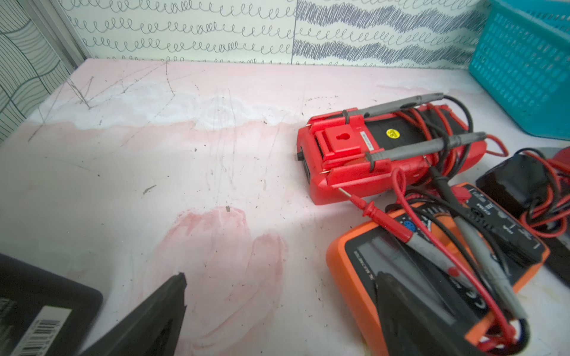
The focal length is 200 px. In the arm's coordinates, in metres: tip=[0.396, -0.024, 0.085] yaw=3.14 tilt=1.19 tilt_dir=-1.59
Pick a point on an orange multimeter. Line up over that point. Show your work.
Orange multimeter: at (367, 252)
Where the gripper would land: (278, 313)
Error right in the image ≈ 0.058 m
Error up in the image ≈ 0.026 m
Image right, in the arm's axes = (cos(yaw), sin(yaw)) = (cos(3.14), sin(3.14)) = (-1.000, 0.002)
Image up, in the arm's axes = (-sin(yaw), cos(yaw)) = (-0.002, -1.000)
Move = error right × image right + error up × image up = 0.058 × (-1.000, 0.002) + 0.026 × (-0.002, -1.000) = (-0.058, -0.026) m
Goal = tip + move = (0.396, -0.024) + (-0.058, -0.026) = (0.338, -0.050) m
Distance to move = √((-0.058)² + (-0.026)²) = 0.064 m
Lined up to begin with (within 0.02 m)? 0.064 ≥ 0.02, so no
